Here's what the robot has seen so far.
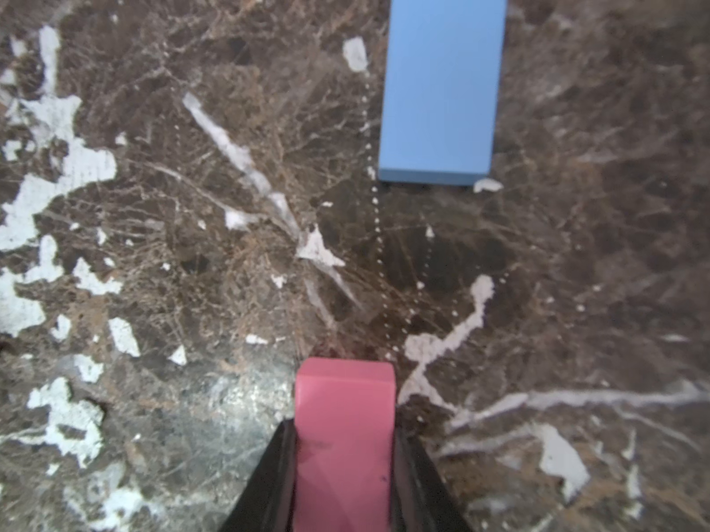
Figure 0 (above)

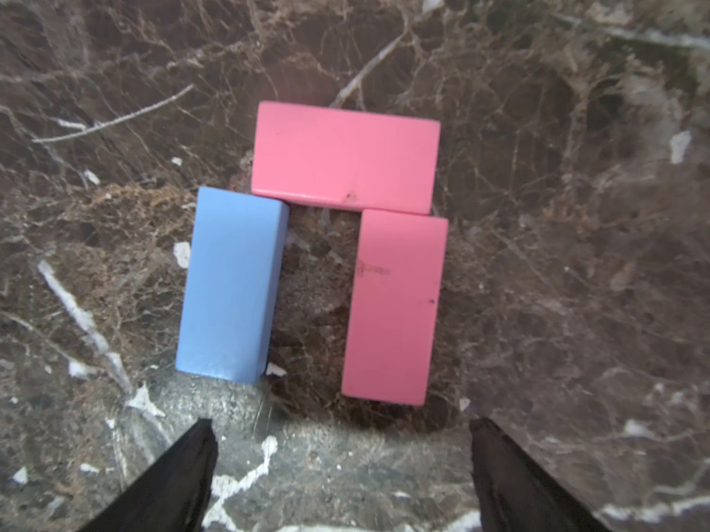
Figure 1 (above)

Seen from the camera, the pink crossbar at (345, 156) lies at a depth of 0.10 m.
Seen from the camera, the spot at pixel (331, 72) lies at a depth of 0.11 m.
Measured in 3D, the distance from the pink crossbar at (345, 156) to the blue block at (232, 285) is 0.06 m.
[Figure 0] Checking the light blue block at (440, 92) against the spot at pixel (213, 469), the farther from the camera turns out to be the spot at pixel (213, 469).
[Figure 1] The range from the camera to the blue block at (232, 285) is 0.10 m.
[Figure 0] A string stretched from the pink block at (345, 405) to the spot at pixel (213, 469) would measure 0.06 m.
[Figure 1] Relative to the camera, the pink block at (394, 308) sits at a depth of 0.10 m.
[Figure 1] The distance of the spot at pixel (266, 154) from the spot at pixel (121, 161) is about 0.06 m.
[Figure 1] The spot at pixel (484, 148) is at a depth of 0.11 m.
